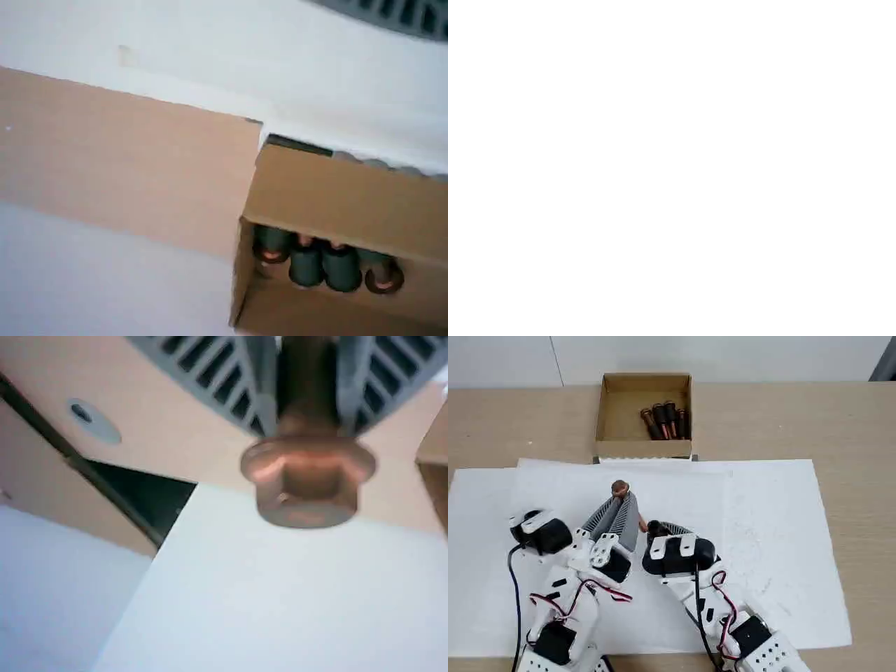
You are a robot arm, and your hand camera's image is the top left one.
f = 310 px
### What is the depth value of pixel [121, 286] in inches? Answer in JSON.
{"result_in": 7.8}

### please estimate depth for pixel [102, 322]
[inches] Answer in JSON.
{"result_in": 7.5}

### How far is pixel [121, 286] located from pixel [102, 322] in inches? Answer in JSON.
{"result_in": 0.9}

